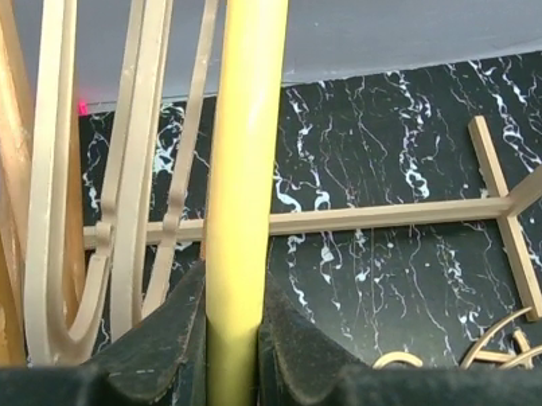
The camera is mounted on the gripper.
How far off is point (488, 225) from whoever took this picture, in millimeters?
About 677 millimeters from the camera.
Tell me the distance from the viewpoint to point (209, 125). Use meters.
Approximately 0.707 meters.
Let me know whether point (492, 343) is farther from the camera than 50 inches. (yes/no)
No
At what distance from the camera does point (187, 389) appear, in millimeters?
It's roughly 61 millimeters from the lens.
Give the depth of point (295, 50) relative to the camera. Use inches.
Point (295, 50) sits about 28.0 inches away.
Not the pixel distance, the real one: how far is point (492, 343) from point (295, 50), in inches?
My estimate is 17.2 inches.
